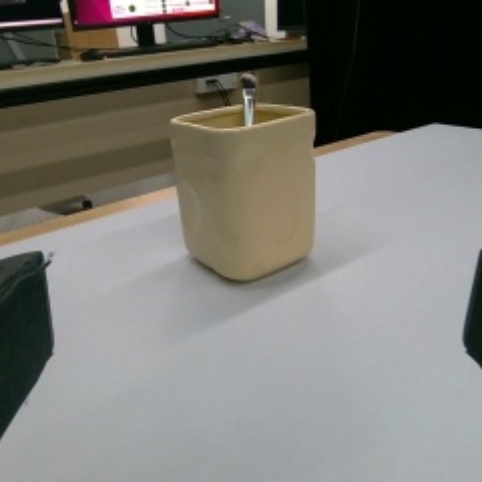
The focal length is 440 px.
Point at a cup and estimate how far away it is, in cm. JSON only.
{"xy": [246, 189], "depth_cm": 27.5}
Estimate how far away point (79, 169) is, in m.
1.496
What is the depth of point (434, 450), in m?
0.178
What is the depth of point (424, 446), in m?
0.180
